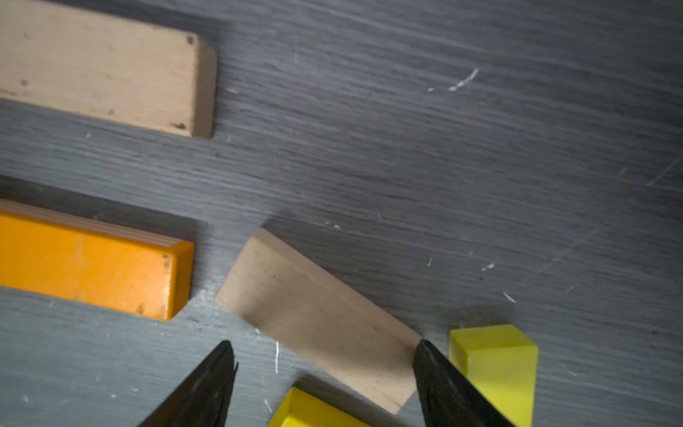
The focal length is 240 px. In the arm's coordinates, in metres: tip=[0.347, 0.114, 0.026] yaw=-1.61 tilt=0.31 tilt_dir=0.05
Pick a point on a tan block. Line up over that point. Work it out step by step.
Tan block: at (317, 317)
Spot straight below the gripper: (332, 349)
Error right in the image: about -0.007 m
Error up in the image: about 0.013 m
Image right, in the arm's axes = (cos(yaw), sin(yaw)) = (cos(-1.61), sin(-1.61)) = (-0.039, -0.999)
Image up, in the arm's axes = (-sin(yaw), cos(yaw)) = (0.999, -0.039)
Move = error right * image right + error up * image up = -0.007 * (-0.039, -0.999) + 0.013 * (0.999, -0.039) = (0.013, 0.006) m
New position = tip + move = (0.347, 0.114) + (0.013, 0.006) = (0.360, 0.120) m
Distance to move = sqrt(0.013^2 + 0.006^2) = 0.014 m
Lined up before moving (within 0.02 m)? 0.014 < 0.02, so yes
